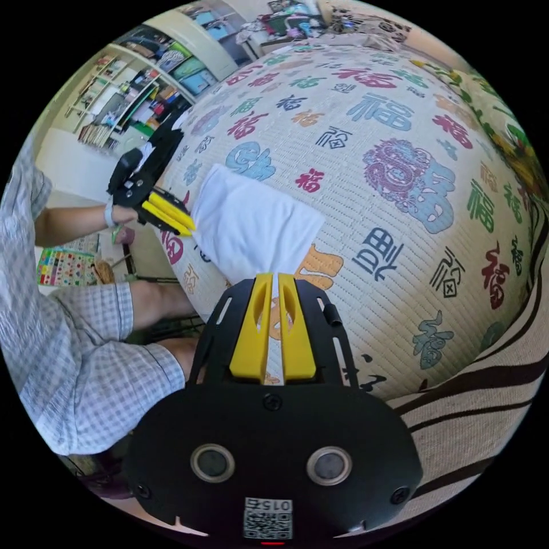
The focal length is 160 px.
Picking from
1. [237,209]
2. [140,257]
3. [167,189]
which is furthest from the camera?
[140,257]

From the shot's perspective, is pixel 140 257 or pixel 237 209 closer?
pixel 237 209

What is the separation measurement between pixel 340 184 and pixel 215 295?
31.3 cm

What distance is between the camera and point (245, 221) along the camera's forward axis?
28.5cm

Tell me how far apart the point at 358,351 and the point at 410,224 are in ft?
0.699

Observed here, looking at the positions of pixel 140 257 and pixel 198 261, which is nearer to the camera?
pixel 198 261

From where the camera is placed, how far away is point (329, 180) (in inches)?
9.35

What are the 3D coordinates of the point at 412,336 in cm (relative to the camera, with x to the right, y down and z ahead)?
(21.2, 9.0, 18.4)

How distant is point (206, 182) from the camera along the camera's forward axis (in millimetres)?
340

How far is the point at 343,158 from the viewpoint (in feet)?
0.743

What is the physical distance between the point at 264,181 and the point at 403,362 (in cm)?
40.9

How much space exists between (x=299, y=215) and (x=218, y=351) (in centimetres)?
24.2

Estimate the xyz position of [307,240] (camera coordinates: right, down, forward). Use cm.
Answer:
(5.2, -6.0, 25.0)

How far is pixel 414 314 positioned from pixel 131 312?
0.629 metres

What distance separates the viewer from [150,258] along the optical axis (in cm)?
137.8

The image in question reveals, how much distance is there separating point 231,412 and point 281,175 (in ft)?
1.098

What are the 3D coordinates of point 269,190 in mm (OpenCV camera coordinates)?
(-10, -162, 272)

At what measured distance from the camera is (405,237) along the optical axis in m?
0.193

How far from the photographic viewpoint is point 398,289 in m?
0.197

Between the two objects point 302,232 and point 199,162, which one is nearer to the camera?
point 302,232

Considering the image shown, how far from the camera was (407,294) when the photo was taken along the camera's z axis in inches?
7.56

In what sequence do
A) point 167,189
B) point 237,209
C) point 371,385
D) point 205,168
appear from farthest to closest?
point 167,189
point 205,168
point 237,209
point 371,385

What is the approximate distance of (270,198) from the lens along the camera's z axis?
0.270 meters
